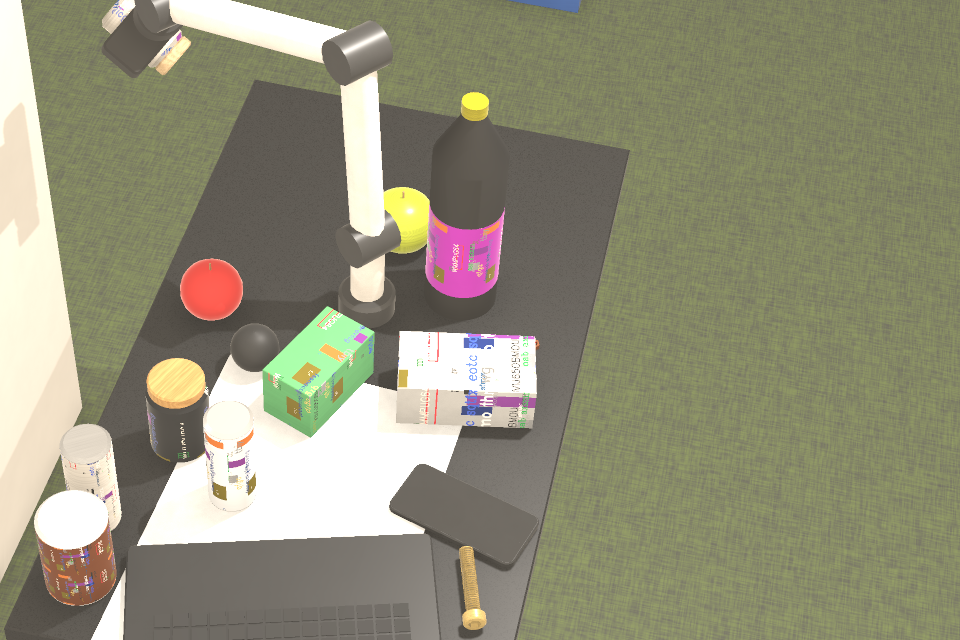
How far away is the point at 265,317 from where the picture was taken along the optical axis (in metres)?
2.229

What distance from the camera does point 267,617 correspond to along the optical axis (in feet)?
6.323

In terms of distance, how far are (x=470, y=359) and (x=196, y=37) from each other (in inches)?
75.41

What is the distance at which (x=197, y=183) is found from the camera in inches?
139.47

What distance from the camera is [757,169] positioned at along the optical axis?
366.7 centimetres

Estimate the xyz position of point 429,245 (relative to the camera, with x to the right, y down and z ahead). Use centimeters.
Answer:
(-6.0, -8.8, 219.1)

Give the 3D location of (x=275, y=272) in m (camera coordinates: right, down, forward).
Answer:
(-0.251, -0.058, 2.279)

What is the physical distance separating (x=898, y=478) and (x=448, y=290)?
125.2 centimetres

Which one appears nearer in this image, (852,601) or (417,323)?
(417,323)

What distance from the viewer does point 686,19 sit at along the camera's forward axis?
3.973 m

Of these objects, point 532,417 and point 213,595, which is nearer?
point 213,595

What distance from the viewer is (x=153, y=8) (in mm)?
2076

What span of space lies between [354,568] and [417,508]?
4.22 inches

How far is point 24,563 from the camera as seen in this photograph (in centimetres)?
293.9

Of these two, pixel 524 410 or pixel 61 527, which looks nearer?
pixel 61 527

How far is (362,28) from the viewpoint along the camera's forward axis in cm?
196.7

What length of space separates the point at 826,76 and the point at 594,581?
1394mm

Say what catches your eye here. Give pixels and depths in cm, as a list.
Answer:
- bolt [470,590]: 196.0 cm
- box [466,379]: 209.6 cm
